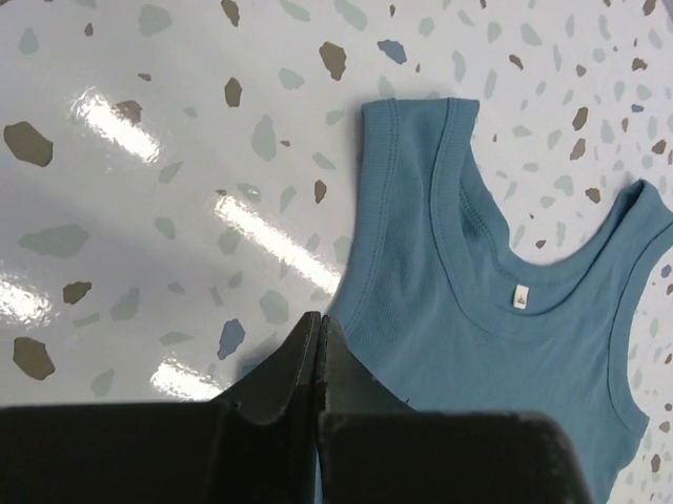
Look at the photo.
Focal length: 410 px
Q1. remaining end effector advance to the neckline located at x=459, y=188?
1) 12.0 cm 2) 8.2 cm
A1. 1

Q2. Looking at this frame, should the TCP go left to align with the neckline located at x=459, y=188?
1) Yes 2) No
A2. 2

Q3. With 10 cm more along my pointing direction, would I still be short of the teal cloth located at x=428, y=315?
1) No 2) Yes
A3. 1

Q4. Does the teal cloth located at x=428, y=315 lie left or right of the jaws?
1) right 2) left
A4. 1

